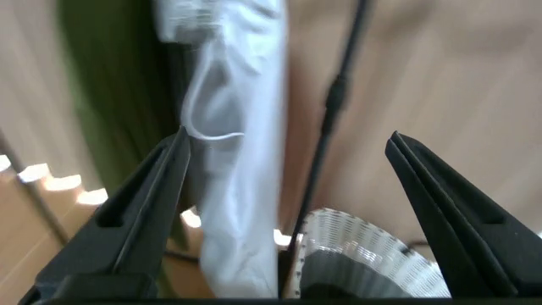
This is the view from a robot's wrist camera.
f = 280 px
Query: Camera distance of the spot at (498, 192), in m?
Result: Around 0.845 m
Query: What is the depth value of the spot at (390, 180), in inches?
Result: Around 34.4 in
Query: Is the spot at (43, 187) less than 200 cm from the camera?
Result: Yep
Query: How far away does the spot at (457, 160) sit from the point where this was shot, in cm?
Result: Around 79.0 cm
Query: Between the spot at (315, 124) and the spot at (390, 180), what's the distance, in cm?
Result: Around 34.1 cm
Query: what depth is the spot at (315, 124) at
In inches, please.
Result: Around 28.9 in
